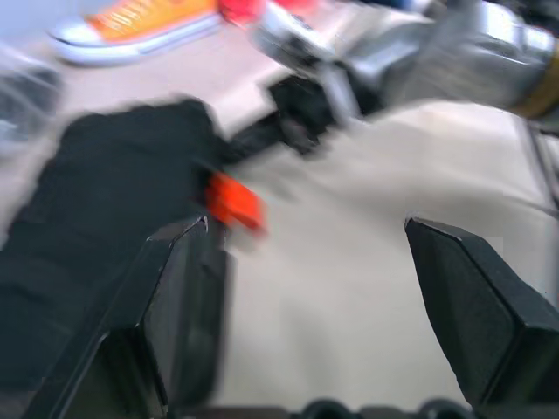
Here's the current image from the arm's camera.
Report the depth value at the point at (210, 326). Use cm. No need to be exact. Tell me briefly.
The camera is 20 cm from the point at (210, 326).

Determine the distance from the point at (346, 216) to the point at (105, 44). Use cm. No need to be exact. Tell me briefly.
It's about 42 cm.

Measure the point at (477, 82) to the point at (210, 326), straight line. Use cm. No need to be exact. Tell me briefly.
About 24 cm, straight-line.

What depth would a depth sensor at the camera report for the point at (477, 82)? Use cm. No need to be exact. Tell me briefly.
About 23 cm from the camera.

Can you tell if the point at (105, 44) is closer to the camera than the point at (547, 219)? (Y/N)
N

Camera-to-point at (298, 40) range? Use cm. No need to be exact. Tell me briefly.
It's 23 cm away.

